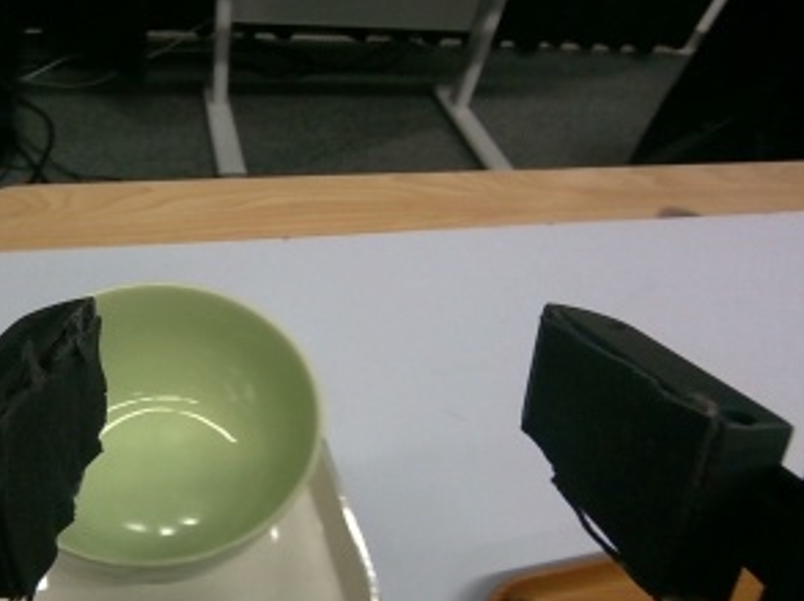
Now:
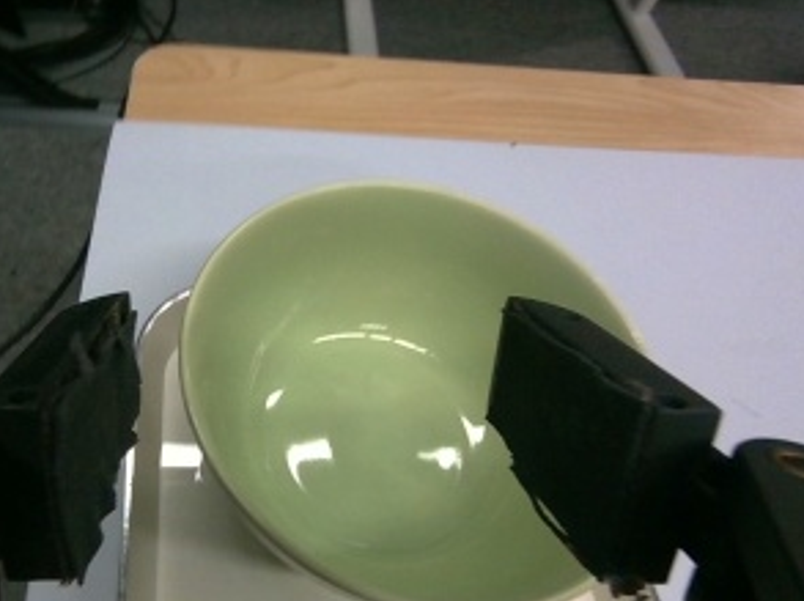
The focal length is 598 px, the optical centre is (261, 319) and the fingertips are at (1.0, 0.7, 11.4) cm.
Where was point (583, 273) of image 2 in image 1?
[286, 339]
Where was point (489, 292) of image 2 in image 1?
[236, 356]
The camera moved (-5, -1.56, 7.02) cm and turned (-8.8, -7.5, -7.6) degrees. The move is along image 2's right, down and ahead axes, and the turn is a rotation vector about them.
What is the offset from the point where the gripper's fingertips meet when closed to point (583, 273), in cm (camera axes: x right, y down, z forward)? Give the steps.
Same point in image 1: (286, 339)
Lens distortion: small
Corrected for the turn = (286, 339) rotated by (8.8, 7.5, 7.6) degrees = (369, 255)
Parallax in x = 369 − 583 = -214 px
Pixels from centre = 369 − 261 = 108 px
Depth = (focal length × move right − pixels from centre × move ahead) ÷ parallax = (598 × (-5) − 108 × 7.02) ÷ (-214) = (-2990 − 758.16) ÷ (-214) = -3748.16 ÷ (-214) = 17.5 cm
Right of the camera = (x − centre x) × depth ÷ focal length = (583 − 261) × 17.5 ÷ 598 = 9.4 cm
Down from the camera = (y − centre y) × depth ÷ focal length = (273 − 319) × 17.5 ÷ 598 = -1.3 cm
From the fingertips = (right, down, depth) − fingertips = (9.4, -1.3, 17.5) − (1.0, 0.7, 11.4) = (8.4, -2.0, 6.1) cm
Would the fingertips close on that exact spot? no
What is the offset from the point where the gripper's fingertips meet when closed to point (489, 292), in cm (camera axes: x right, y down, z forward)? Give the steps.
Same point in image 1: (236, 356)
Lens distortion: small
Corrected for the turn = (236, 356) rotated by (8.8, 7.5, 7.6) degrees = (316, 266)
Parallax in x = 316 − 489 = -173 px
Pixels from centre = 316 − 261 = 55 px
Depth = (focal length × move right − pixels from centre × move ahead) ÷ parallax = (598 × (-5) − 55 × 7.02) ÷ (-173) = (-2990 − 386.1) ÷ (-173) = -3376.1 ÷ (-173) = 19.5 cm
Right of the camera = (x − centre x) × depth ÷ focal length = (489 − 261) × 19.5 ÷ 598 = 7.4 cm
Down from the camera = (y − centre y) × depth ÷ focal length = (292 − 319) × 19.5 ÷ 598 = -0.9 cm
From the fingertips = (right, down, depth) − fingertips = (7.4, -0.9, 19.5) − (1.0, 0.7, 11.4) = (6.4, -1.6, 8.1) cm
Would the fingertips close on that exact spot? no
